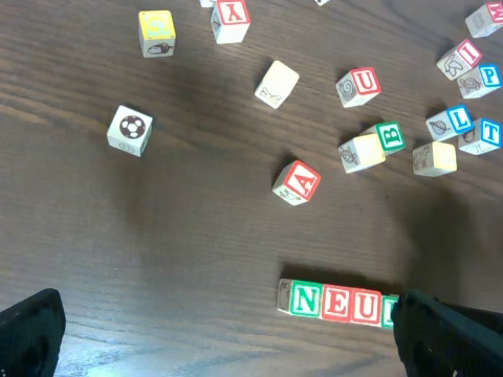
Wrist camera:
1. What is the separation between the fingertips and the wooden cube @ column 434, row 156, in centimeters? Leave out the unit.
35.3
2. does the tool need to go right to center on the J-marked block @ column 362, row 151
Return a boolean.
True
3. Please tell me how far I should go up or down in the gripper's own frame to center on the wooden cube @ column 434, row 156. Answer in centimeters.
down: 5.5
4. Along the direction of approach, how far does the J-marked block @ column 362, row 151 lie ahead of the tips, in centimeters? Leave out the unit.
25.1
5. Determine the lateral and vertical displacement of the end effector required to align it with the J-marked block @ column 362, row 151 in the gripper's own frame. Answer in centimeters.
right: 13.6, down: 4.3
